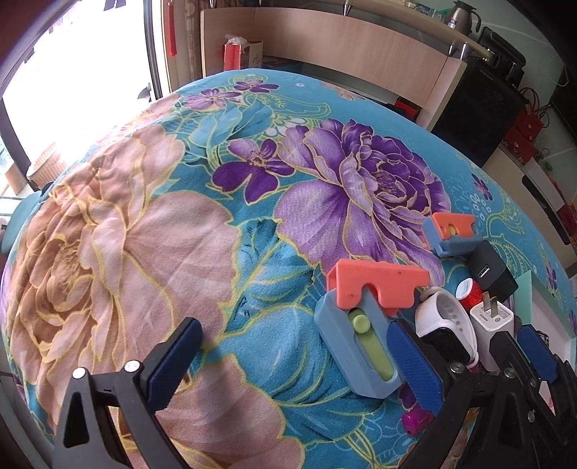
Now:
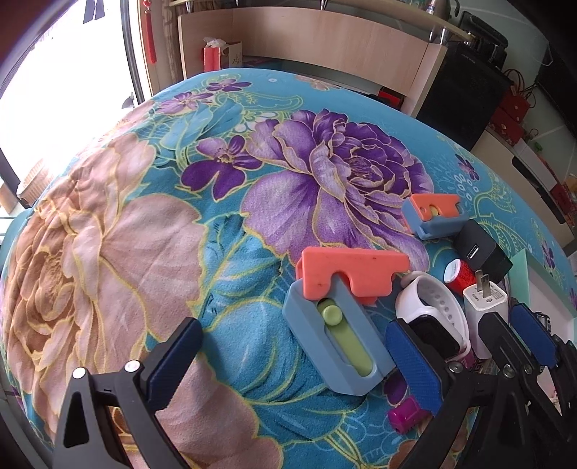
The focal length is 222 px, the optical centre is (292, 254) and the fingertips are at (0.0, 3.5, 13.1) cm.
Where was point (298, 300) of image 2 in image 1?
[332, 309]
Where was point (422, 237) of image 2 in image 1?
[440, 254]
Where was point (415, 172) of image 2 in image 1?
[435, 191]
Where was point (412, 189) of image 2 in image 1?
[432, 206]
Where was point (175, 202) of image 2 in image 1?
[206, 201]
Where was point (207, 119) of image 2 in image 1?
[236, 119]
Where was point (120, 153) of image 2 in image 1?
[146, 145]
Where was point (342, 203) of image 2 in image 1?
[370, 217]
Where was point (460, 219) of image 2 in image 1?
[475, 240]
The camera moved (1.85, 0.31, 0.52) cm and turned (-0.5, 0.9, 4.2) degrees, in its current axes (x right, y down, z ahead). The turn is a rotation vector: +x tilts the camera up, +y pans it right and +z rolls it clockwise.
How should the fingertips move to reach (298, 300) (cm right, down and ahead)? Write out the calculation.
Same point in image 1: (332, 309)
Lens distortion: small
Corrected for the turn = (332, 309) rotated by (0.5, -0.9, -4.2) degrees = (332, 304)
Shift in x = 332 - 298 = 34 px
Pixels from centre = 332 - 292 = 40 px
Depth = (focal length · move right - pixels from centre · move ahead) / shift = (222 · 1.85 - 40 · 0.52) / 34 = (410.7 - 20.8) / 34 = 389.9 / 34 = 11.5 cm
Right of the camera = (x - centre x) · depth / focal length = (298 - 292) · 11.5 / 222 = 0.3 cm
Down from the camera = (y - centre y) · depth / focal length = (300 - 254) · 11.5 / 222 = 2.4 cm
Offset = (right, down, depth) - fingertips = (0.3, 2.4, 11.5) - (0.0, 3.5, 13.1) = (0.3, -1.1, -1.6) cm
Between the fingers? maybe
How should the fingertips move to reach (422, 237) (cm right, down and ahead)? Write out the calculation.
Same point in image 1: (440, 254)
Lens distortion: too large to triangulate
Depth ≈ 15.0 cm
Right of the camera ≈ 10.0 cm
Down from the camera ≈ -1.3 cm
Offset = (right, down, depth) - fingertips = (10.0, -1.3, 15.0) - (0.0, 3.5, 13.1) = (10.0, -4.8, 1.9) cm
Between the fingers? no
